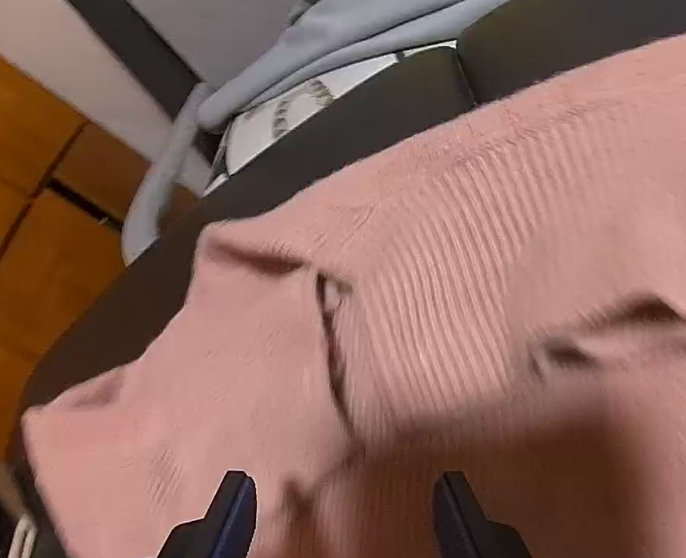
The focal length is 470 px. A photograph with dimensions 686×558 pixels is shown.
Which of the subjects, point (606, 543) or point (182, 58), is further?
point (182, 58)

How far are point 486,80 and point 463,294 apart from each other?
0.154 metres

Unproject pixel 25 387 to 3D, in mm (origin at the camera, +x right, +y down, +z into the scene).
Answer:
(-562, 170, 686)

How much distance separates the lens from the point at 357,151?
285 mm

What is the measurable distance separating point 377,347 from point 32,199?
118.1 centimetres

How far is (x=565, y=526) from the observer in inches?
3.99

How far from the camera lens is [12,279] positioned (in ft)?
2.933

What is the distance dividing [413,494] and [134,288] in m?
0.401

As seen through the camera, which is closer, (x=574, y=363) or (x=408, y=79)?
(x=574, y=363)

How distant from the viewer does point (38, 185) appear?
1030 mm

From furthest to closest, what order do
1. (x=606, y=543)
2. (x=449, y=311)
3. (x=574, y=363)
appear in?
1. (x=449, y=311)
2. (x=574, y=363)
3. (x=606, y=543)

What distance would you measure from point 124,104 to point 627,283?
4.747 ft

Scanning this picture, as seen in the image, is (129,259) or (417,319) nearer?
(417,319)

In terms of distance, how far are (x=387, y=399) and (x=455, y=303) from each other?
0.126 ft

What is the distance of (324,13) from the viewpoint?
0.631 metres

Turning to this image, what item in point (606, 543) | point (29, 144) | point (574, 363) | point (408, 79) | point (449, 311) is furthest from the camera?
point (29, 144)

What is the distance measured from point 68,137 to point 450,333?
1371 mm

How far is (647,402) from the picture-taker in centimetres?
10.2

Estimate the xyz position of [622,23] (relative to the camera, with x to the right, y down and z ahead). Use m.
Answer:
(0.144, -0.142, 0.192)

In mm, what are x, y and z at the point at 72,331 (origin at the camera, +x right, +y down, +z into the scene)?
(-378, 61, 584)

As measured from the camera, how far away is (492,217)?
149mm

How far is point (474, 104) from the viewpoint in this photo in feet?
0.775

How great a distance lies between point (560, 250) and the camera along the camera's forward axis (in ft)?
0.433
